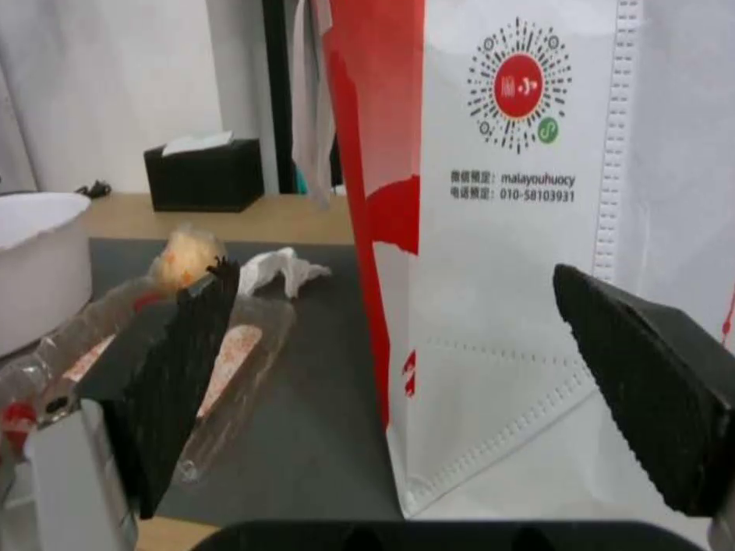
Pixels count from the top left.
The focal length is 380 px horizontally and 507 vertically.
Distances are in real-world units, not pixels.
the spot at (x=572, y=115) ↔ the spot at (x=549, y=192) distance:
2.6 cm
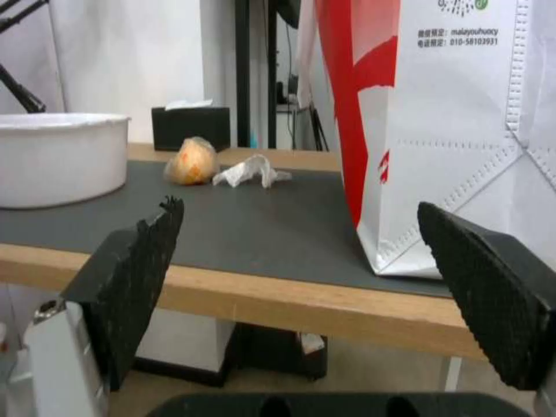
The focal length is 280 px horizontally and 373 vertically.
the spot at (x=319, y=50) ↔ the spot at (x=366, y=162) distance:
12.8 cm
